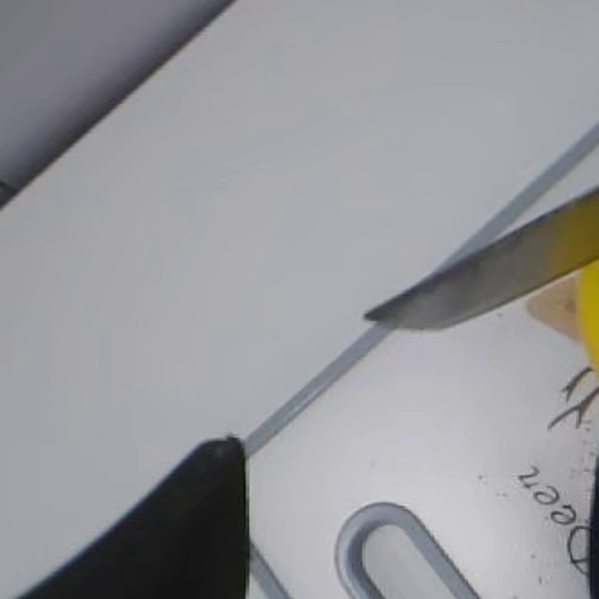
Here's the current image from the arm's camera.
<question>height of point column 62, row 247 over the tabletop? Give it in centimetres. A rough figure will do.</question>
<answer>around 0 cm</answer>
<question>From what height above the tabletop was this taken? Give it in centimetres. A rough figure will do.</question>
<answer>around 37 cm</answer>
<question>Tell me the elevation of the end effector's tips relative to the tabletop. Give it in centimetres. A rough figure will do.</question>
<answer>around 25 cm</answer>
